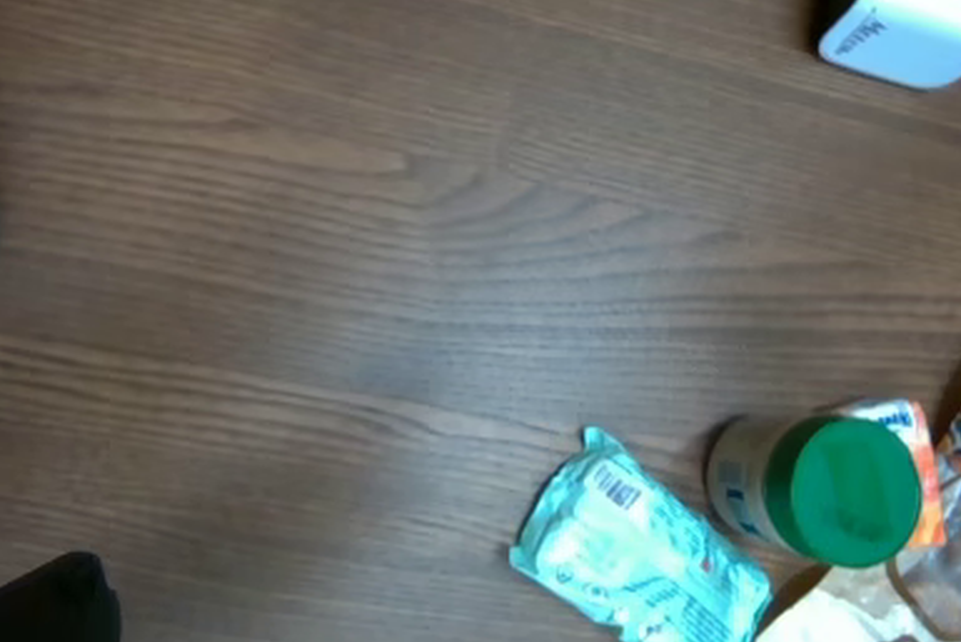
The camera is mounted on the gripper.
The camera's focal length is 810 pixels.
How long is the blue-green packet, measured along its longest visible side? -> About 121 mm
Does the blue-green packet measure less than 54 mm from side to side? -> No
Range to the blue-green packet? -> About 390 mm
